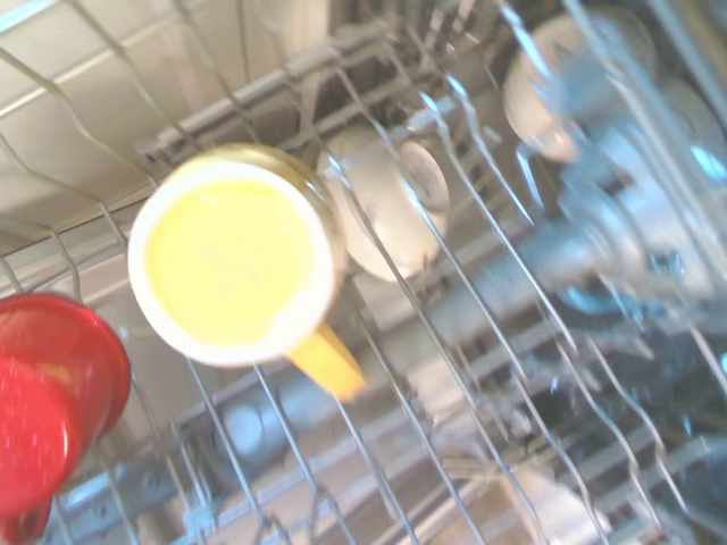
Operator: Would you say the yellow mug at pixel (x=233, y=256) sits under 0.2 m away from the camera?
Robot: Nope.
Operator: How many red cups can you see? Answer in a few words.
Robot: One red cup
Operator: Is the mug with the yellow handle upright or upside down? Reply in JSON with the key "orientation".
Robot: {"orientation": "upside down"}
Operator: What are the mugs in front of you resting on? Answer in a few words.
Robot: A metal wire dishwasher rack
